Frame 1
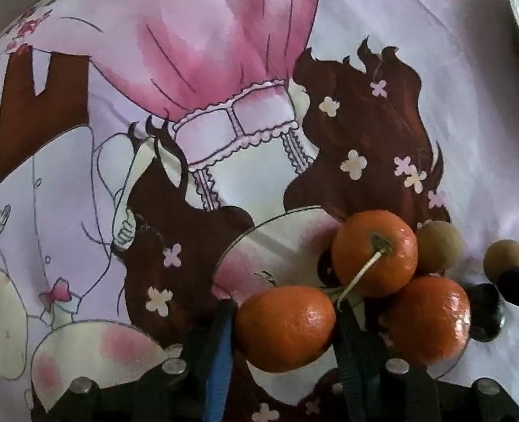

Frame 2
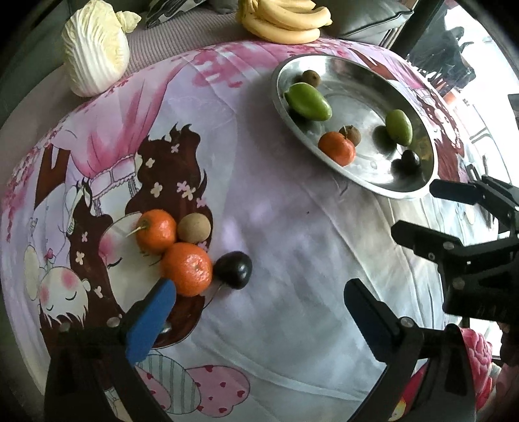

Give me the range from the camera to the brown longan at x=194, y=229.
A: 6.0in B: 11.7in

A

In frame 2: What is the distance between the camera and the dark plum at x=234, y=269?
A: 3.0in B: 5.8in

B

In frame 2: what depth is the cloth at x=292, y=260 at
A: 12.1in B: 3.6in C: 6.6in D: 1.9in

C

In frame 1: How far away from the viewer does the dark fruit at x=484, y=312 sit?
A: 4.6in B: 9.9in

A

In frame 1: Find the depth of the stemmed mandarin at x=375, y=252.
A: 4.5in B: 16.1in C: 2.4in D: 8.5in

A

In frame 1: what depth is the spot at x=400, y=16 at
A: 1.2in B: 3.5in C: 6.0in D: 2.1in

C

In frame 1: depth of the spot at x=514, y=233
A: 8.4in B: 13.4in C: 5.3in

C

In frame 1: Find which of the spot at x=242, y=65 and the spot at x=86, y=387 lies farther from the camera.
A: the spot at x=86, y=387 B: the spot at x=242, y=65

B

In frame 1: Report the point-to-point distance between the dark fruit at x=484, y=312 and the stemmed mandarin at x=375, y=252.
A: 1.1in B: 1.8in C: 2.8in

C

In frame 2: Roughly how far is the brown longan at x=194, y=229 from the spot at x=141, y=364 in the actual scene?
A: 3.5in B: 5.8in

B

